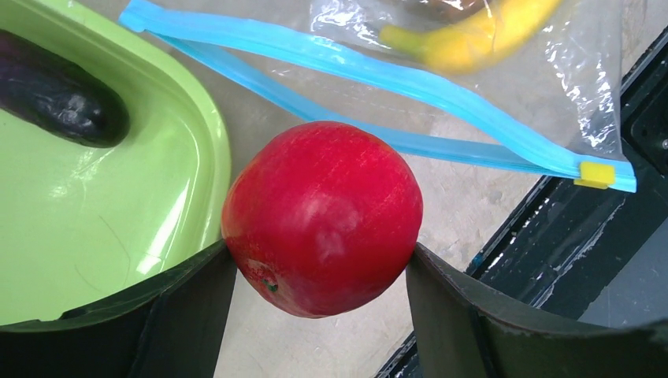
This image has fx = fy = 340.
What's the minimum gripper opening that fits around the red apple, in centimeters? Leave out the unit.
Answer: 7.2
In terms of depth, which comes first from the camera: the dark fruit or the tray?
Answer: dark fruit
